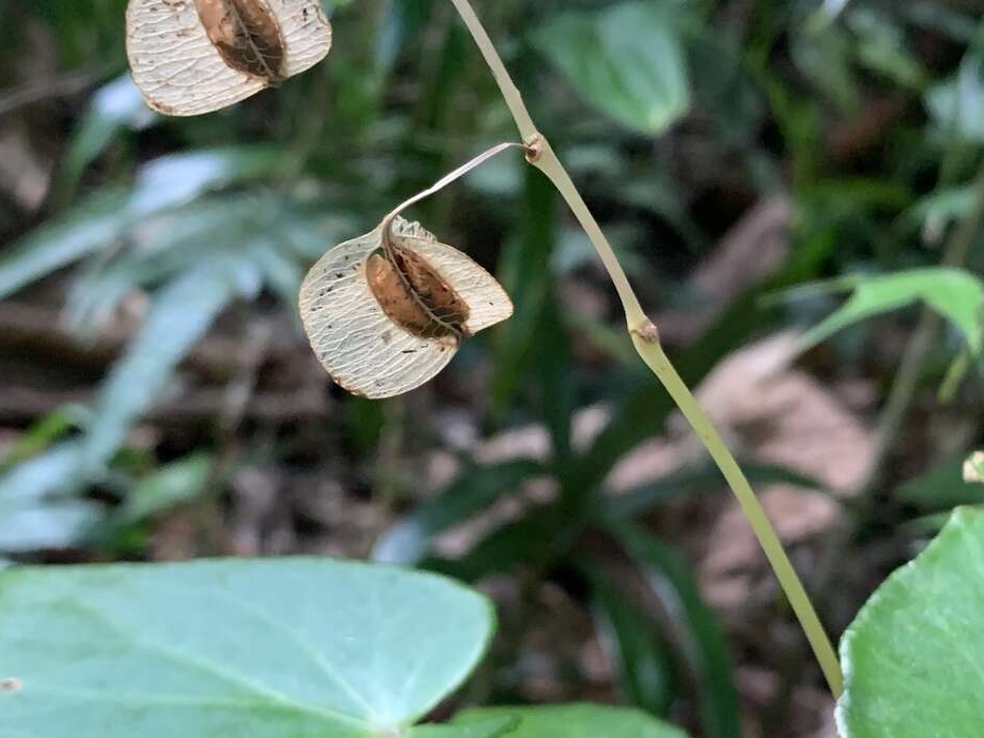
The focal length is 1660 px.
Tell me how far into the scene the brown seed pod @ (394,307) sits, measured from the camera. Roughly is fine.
13 cm

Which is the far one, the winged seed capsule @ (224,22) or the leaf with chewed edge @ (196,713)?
the leaf with chewed edge

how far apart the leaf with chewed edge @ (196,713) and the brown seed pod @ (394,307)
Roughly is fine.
6 cm

